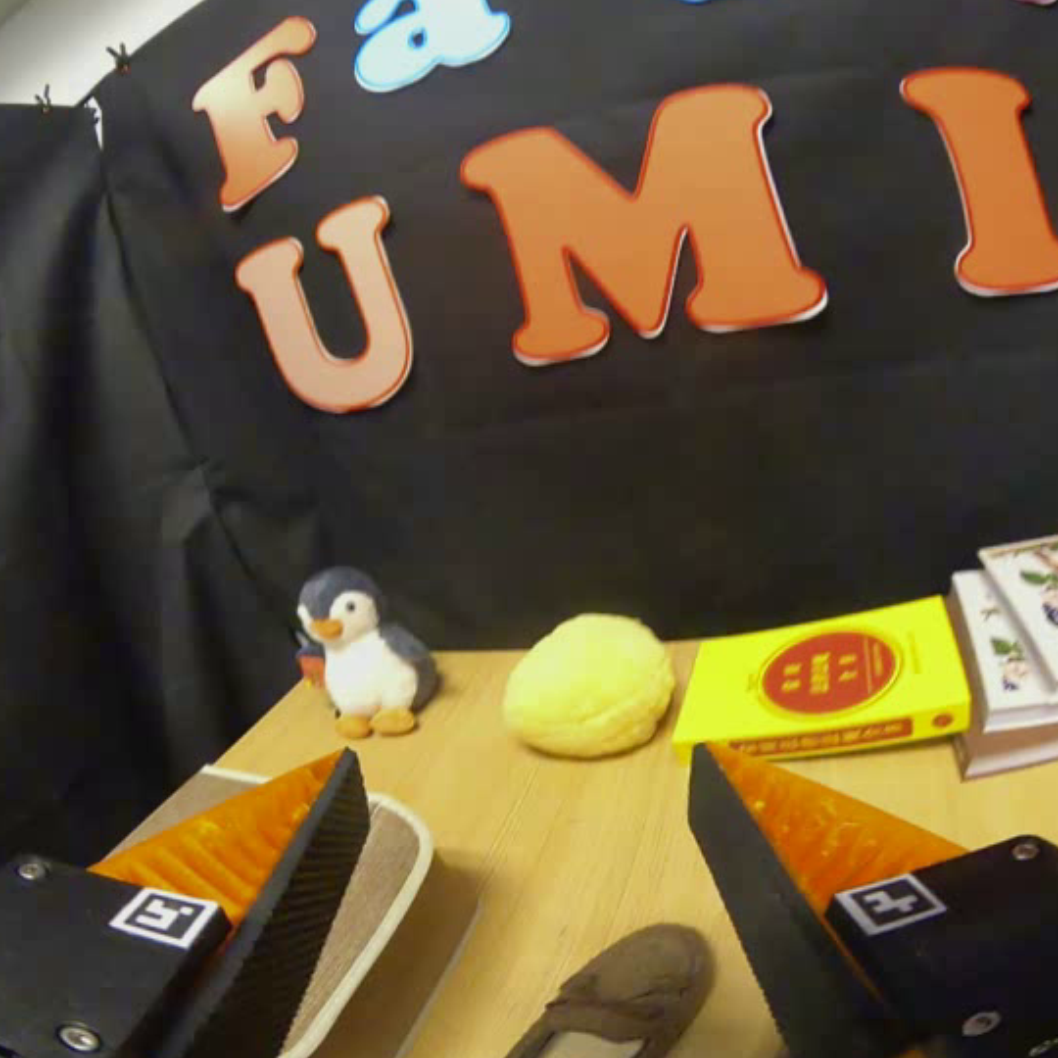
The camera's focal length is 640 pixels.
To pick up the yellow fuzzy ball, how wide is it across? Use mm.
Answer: 156
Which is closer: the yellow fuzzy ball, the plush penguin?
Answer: yellow fuzzy ball
